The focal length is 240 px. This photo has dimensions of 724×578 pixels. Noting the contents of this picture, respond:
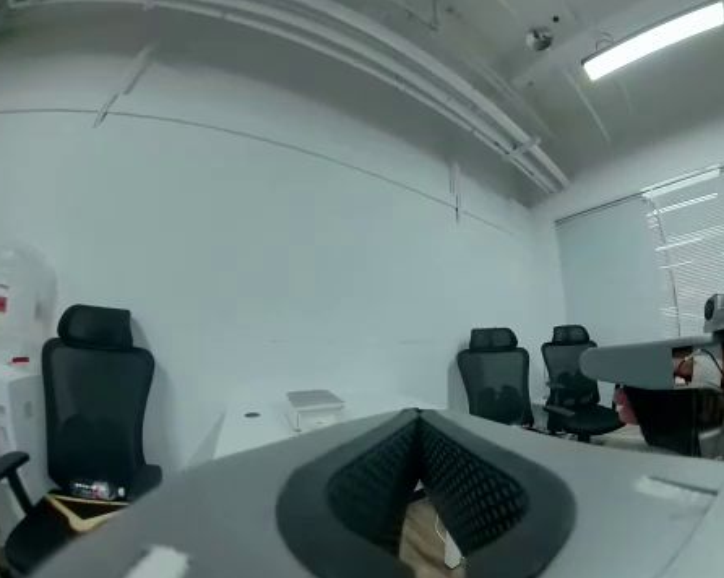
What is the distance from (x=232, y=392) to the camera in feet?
3.42

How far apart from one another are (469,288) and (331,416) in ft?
4.65

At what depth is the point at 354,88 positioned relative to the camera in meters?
1.65

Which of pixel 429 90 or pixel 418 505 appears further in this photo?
pixel 429 90

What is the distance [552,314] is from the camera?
6.930 ft

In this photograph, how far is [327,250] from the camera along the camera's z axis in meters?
1.35

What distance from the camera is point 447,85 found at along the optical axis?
135.9cm

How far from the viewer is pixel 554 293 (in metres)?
2.13

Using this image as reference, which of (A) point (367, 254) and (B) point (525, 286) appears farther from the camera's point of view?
(B) point (525, 286)

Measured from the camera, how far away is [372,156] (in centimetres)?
160.2

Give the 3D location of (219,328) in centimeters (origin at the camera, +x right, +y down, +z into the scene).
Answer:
(-64.4, 17.4, 107.0)

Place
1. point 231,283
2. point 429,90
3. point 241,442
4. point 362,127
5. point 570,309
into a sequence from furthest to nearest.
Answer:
1. point 570,309
2. point 362,127
3. point 429,90
4. point 231,283
5. point 241,442

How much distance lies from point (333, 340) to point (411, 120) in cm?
190.0

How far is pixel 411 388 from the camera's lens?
141.9cm

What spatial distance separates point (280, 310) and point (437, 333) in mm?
996

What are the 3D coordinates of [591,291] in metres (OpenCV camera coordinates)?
(2.283, 0.017, 1.790)

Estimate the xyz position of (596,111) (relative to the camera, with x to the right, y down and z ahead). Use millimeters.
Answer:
(2673, -2240, 1705)

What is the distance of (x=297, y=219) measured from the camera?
1.31 m

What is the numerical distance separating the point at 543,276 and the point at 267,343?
2.75 metres

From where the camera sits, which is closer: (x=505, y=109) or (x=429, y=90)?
(x=429, y=90)

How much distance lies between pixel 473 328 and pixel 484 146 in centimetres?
216.9

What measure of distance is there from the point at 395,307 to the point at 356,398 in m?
0.57

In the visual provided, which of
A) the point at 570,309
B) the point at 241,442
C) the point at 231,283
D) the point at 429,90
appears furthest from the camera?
the point at 570,309
